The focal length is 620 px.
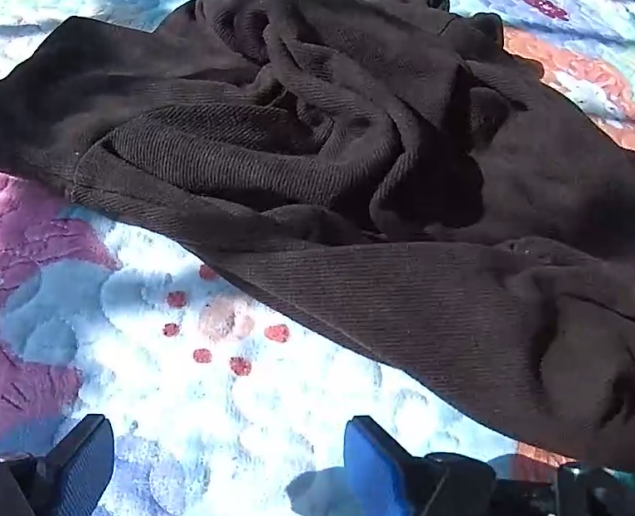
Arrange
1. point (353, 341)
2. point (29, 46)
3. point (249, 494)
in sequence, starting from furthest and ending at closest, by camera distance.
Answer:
point (29, 46) → point (353, 341) → point (249, 494)

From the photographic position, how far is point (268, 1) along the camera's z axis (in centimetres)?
27.9

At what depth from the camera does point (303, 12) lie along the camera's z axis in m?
0.283

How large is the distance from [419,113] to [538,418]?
15.7cm

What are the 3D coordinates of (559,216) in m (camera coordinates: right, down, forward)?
(0.117, -0.020, 0.281)

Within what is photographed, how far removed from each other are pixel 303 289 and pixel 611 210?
0.543ft

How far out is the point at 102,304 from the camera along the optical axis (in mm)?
236

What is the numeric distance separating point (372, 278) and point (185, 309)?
0.248 ft

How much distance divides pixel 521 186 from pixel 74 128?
0.213 meters

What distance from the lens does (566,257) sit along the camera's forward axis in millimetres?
261

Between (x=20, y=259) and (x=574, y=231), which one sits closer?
(x=20, y=259)

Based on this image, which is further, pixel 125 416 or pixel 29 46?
pixel 29 46

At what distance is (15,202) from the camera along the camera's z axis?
261mm

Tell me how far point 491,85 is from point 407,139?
80mm

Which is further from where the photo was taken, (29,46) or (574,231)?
(29,46)

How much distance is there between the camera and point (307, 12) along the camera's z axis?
284 millimetres

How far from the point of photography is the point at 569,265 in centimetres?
25.7

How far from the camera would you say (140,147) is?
25.7 centimetres

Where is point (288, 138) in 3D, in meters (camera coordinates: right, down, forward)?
(-0.013, -0.056, 0.290)

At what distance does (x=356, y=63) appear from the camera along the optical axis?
0.268 metres

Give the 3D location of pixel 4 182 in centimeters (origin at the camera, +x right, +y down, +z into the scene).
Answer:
(-14.9, -3.8, 26.8)

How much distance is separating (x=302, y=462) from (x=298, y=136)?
0.154 m

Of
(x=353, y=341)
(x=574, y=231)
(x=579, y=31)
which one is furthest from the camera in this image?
(x=579, y=31)
